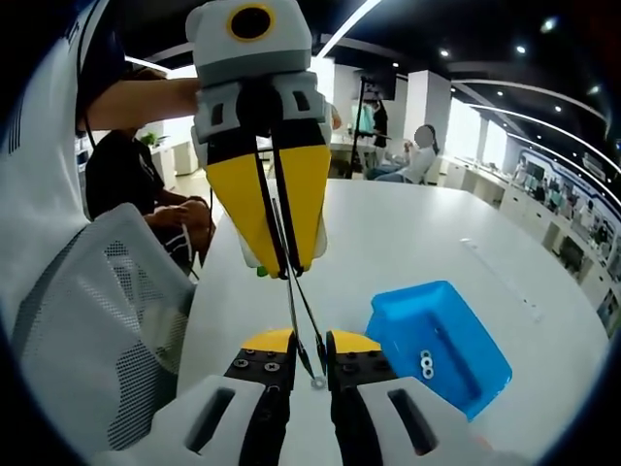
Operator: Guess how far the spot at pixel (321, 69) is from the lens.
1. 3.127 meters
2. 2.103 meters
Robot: 1
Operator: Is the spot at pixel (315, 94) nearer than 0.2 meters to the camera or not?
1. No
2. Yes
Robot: 2
